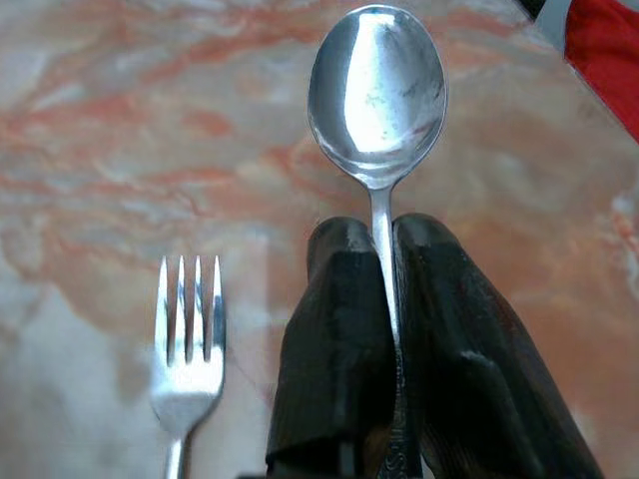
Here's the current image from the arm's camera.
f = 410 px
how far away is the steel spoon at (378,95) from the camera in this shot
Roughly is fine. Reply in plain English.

Seen from the camera, the steel spoon at (378,95) lies at a depth of 5 inches.

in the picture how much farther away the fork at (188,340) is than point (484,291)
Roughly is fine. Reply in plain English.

The fork at (188,340) is more remote from the camera than point (484,291) by 3 inches.

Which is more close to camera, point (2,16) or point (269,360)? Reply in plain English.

Looking at point (2,16) and point (269,360), what sits nearer the lens is point (269,360).

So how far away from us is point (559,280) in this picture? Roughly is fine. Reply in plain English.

Relative to the camera, point (559,280) sits at a depth of 7 inches.

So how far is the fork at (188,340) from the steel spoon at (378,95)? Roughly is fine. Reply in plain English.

A string stretched from the fork at (188,340) to the steel spoon at (378,95) would measure 4 inches.

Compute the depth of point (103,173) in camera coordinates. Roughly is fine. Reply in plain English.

From where the picture was taken, point (103,173) is about 7 inches away.

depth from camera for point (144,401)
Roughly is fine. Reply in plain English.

The estimated depth of point (144,401) from the camera is 5 inches.

